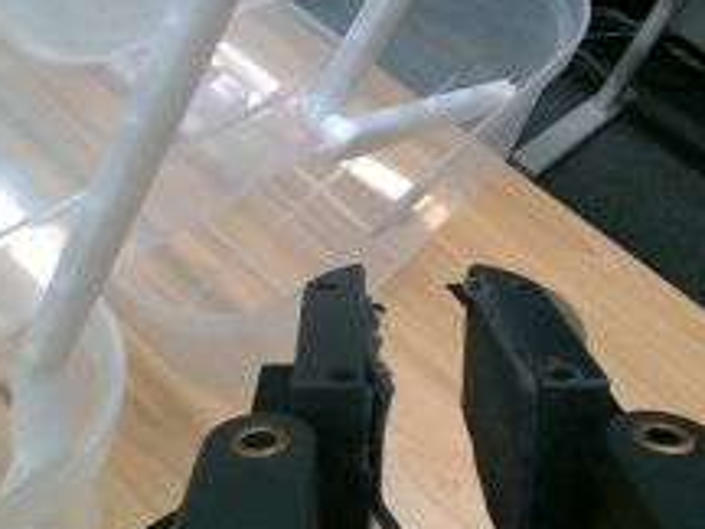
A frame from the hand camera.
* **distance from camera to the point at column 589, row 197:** 146.0 cm
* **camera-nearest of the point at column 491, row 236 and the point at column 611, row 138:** the point at column 491, row 236
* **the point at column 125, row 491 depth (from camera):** 24.0 cm
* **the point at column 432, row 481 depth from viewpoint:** 27.1 cm
